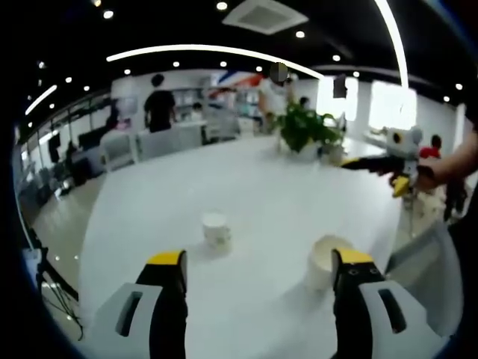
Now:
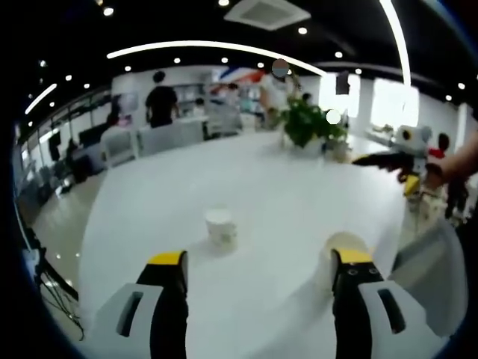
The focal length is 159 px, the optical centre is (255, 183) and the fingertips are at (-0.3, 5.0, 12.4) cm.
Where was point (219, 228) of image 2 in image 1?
[215, 231]
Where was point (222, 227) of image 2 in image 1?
[217, 231]
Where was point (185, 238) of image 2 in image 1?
[183, 239]
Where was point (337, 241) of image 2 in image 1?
[328, 244]
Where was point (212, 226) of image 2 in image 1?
[208, 229]
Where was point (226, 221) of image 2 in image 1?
[222, 225]
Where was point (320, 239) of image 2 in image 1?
[310, 242]
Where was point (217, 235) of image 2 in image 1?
[213, 239]
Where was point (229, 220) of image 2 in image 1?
[224, 223]
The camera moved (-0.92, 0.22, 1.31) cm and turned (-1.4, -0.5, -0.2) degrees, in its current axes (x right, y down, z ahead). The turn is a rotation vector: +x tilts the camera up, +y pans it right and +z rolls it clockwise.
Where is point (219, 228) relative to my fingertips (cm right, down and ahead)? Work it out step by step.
Same point in image 1: (215, 231)
Lens distortion: small
Corrected for the turn = (215, 231) rotated by (1.4, 0.5, 0.2) degrees = (217, 227)
Shift in x = 217 - 219 = -2 px, too small to triangulate
Depth: about 26.7 cm
Right of the camera: about -6.3 cm
Down from the camera: about 7.8 cm
From the fingertips = (right, down, depth) - fingertips = (-6.3, 7.8, 26.7) - (-0.3, 5.0, 12.4) = (-6.0, 2.8, 14.3) cm
Would closing now pinch that exact spot? no
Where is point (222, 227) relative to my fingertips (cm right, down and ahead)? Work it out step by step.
Same point in image 1: (217, 231)
Lens distortion: small
Corrected for the turn = (217, 231) rotated by (1.4, 0.5, 0.2) degrees = (219, 227)
Shift in x = 219 - 222 = -3 px, too small to triangulate
Depth: about 26.7 cm
Right of the camera: about -5.7 cm
Down from the camera: about 7.7 cm
From the fingertips = (right, down, depth) - fingertips = (-5.7, 7.7, 26.7) - (-0.3, 5.0, 12.4) = (-5.4, 2.7, 14.3) cm
Would closing now pinch that exact spot? no
